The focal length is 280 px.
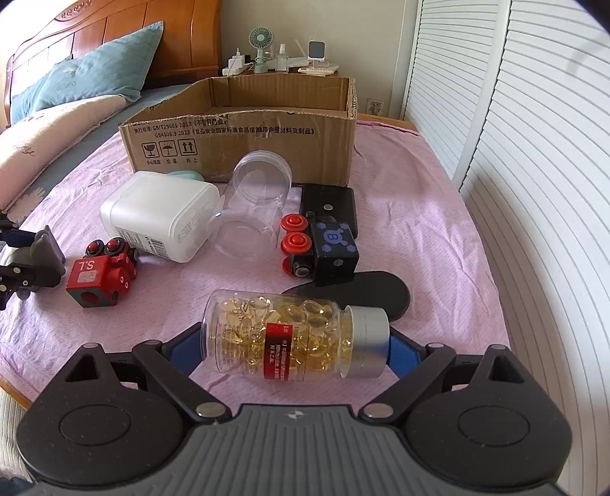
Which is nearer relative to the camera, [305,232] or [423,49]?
[305,232]

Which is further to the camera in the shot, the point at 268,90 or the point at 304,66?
the point at 304,66

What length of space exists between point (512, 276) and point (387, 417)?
489mm

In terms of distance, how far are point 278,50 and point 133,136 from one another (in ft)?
3.74

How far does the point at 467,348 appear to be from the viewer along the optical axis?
0.527ft

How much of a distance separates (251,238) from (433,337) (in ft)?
0.46

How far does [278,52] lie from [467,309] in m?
1.33

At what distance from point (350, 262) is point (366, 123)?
0.34 meters

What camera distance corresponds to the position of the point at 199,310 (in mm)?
186

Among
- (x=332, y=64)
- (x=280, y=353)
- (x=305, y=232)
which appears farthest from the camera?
(x=332, y=64)

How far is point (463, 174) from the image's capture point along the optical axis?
57.3 centimetres

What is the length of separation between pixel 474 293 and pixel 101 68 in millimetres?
1320

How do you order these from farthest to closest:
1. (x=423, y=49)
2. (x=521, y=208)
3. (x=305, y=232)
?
1. (x=423, y=49)
2. (x=521, y=208)
3. (x=305, y=232)

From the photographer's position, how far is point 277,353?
0.12 m

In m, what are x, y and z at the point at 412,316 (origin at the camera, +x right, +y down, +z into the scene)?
(0.081, 0.037, 0.183)

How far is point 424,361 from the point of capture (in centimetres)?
7.6

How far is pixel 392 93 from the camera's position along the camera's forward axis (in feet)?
3.73

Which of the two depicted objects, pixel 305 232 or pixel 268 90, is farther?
pixel 268 90

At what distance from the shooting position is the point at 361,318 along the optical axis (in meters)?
0.12

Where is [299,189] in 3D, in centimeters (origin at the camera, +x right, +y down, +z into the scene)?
(0.5, -7.3, 28.2)

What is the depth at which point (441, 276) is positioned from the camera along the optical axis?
0.20 m

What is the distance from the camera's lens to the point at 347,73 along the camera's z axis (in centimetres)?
110.8

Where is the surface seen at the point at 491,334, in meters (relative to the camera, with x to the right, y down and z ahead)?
(0.144, 0.053, 0.167)
